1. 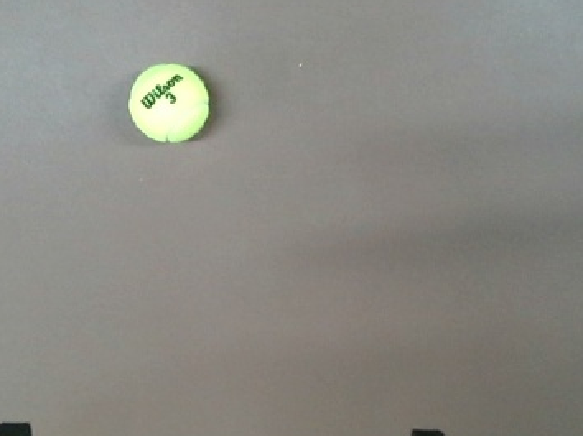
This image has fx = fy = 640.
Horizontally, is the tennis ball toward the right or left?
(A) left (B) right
(A) left
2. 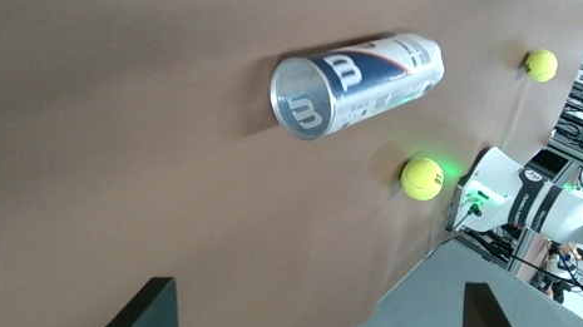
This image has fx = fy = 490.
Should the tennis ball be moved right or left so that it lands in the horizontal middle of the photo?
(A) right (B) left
(B) left
